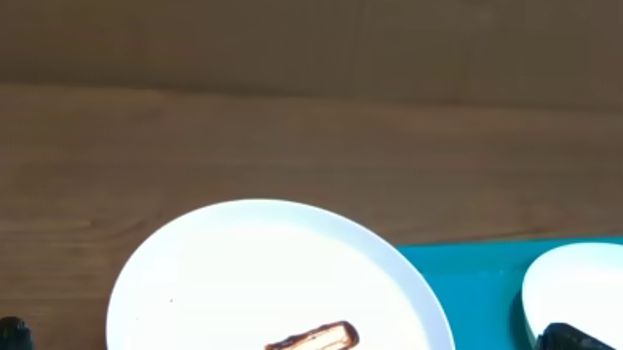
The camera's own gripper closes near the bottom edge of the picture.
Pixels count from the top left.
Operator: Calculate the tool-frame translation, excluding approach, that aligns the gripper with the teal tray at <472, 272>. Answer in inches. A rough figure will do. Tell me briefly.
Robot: Go 5in right and 6in down.
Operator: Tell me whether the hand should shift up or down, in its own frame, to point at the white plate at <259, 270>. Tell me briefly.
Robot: Move down.
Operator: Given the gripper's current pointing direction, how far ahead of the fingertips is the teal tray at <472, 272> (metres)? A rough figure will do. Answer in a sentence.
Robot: Along where the gripper points, the separation between its tips and the teal tray at <472, 272> is 0.22m.
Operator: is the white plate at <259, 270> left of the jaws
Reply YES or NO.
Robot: YES
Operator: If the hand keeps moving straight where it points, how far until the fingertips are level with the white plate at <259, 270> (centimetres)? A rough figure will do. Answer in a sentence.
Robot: The approach depth from the fingertips to the white plate at <259, 270> is about 19cm.
